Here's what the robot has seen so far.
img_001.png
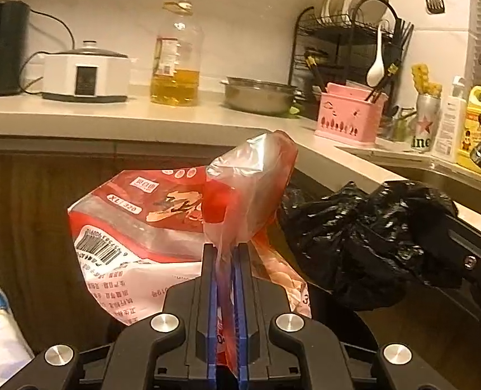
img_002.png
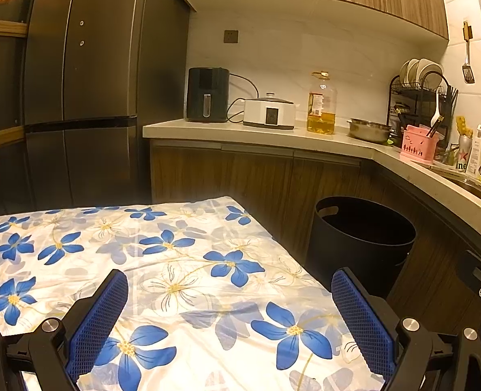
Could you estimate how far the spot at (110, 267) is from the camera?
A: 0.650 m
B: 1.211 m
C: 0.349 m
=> C
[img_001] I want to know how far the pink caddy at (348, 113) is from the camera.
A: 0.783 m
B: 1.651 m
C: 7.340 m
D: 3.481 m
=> A
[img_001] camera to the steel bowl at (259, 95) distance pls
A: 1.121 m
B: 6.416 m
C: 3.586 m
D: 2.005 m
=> A
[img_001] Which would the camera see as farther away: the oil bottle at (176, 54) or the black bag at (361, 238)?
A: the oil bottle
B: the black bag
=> A
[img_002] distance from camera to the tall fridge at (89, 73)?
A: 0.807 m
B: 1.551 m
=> A
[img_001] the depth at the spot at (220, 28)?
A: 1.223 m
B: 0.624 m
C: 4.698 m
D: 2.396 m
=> A
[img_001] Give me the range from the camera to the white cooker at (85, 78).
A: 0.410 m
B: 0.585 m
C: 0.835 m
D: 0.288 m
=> C
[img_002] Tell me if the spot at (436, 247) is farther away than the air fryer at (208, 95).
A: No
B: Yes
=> A
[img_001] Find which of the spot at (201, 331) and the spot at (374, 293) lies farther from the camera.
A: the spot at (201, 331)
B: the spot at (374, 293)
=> B
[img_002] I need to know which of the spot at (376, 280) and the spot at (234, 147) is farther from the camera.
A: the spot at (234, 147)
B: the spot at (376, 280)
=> A
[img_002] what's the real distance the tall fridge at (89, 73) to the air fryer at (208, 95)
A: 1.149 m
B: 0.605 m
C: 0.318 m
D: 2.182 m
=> B
